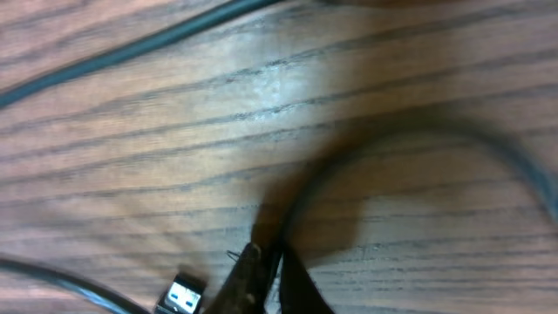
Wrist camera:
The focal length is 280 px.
the depth at point (514,220)? Give it in millimeters. Digits only.
=> 79
As seen in the photo, which lies farther from the camera: point (26,191) or point (355,208)?
=> point (26,191)
dist point (231,47) to point (26,191)? Give it in millimeters. Digits only.
=> 98
Depth to point (387,237), please. Give it in millimeters. Digits only.
=> 88
